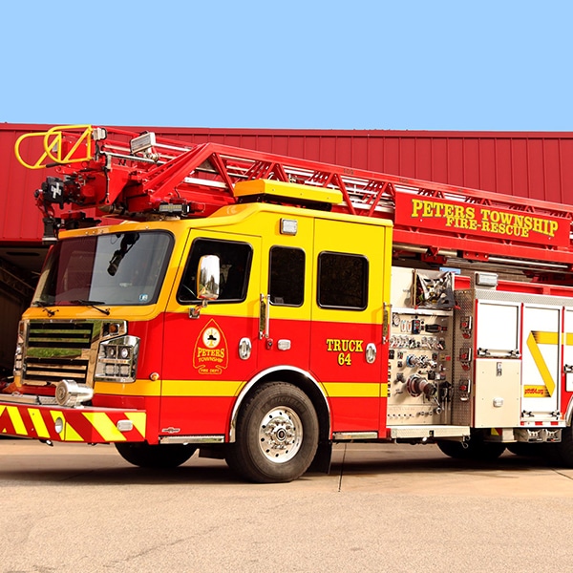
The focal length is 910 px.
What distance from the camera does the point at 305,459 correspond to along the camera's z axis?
9438mm

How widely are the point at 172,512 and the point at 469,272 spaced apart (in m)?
5.81

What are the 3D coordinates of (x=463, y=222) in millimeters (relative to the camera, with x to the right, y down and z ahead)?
(2246, -817, 11570)

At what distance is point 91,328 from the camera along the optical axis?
29.2 ft

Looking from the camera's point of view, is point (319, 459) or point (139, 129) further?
point (139, 129)

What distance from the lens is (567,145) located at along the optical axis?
2003 centimetres

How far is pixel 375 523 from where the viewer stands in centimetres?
706

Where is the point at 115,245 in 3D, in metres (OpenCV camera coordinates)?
(-1.75, -0.42, 9.34)

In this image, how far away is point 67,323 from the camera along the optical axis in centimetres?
915

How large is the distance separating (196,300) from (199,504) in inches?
81.8

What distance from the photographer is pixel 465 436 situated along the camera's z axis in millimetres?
10953

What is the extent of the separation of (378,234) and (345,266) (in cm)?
65

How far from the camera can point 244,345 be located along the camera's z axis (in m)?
9.16

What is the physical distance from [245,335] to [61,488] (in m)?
2.29

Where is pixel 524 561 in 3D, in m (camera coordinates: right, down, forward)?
(1.54, 1.77, 5.89)

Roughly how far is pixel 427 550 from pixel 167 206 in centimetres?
443

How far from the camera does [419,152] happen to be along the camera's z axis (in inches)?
779

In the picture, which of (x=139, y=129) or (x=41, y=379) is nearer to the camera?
(x=41, y=379)

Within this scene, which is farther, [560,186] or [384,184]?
[560,186]

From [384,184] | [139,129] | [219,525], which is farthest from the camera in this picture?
[139,129]

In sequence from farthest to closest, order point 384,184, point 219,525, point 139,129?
point 139,129
point 384,184
point 219,525

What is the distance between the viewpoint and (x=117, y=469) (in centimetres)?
1090

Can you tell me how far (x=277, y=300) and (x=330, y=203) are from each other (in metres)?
1.47
